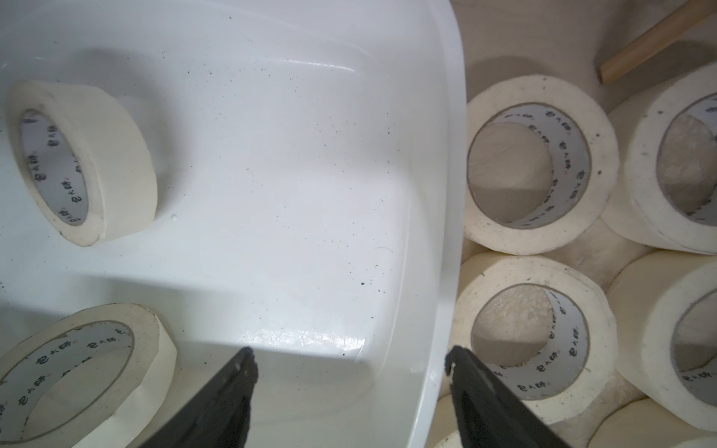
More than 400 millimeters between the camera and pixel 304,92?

No.

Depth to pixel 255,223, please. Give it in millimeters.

232 millimeters.

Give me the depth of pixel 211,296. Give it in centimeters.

24.2 centimeters.

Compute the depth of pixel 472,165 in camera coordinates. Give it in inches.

8.3 inches.

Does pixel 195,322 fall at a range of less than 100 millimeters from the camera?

No.

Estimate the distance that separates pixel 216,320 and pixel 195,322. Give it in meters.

0.023 meters.

